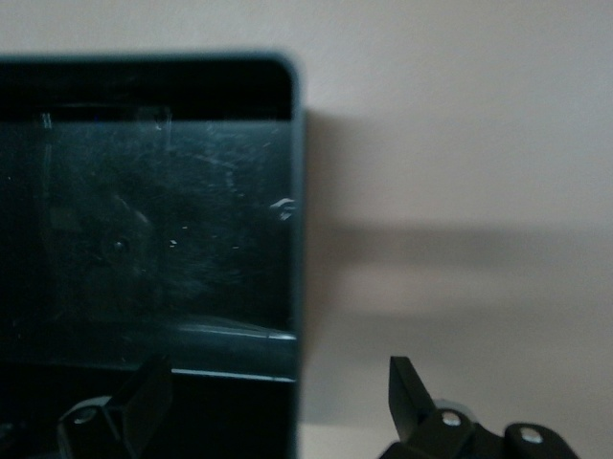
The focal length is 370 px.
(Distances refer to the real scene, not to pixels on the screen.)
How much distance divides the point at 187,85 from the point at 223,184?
0.07m

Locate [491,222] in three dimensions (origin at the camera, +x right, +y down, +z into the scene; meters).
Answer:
(0.131, -0.006, 0.264)

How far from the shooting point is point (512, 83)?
0.24 metres

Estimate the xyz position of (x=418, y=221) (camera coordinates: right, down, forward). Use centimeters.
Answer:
(7.9, -0.7, 26.9)

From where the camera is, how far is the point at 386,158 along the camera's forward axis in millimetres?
263

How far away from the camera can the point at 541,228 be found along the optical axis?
261 millimetres

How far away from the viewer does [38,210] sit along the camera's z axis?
295 millimetres

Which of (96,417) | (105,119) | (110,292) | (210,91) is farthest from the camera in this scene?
(110,292)

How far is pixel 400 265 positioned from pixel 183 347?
18.6 cm

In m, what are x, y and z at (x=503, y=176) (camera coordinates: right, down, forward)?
(0.136, -0.038, 0.257)

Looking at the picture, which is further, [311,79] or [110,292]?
[110,292]

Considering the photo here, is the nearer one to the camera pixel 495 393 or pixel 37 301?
pixel 495 393

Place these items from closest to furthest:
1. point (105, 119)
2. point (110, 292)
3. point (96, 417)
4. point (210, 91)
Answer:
1. point (96, 417)
2. point (210, 91)
3. point (105, 119)
4. point (110, 292)

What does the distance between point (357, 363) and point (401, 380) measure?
177 millimetres

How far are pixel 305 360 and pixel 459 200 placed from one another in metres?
0.17

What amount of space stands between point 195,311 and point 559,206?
0.28 metres

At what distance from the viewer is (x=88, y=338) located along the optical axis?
0.31 metres

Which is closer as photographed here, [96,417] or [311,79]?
[96,417]

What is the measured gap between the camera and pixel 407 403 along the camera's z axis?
0.12 m

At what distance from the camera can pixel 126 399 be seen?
4.57 inches

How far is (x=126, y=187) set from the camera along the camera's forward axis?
0.931ft

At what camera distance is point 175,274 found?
29.3cm

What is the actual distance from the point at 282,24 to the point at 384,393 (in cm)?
28.9
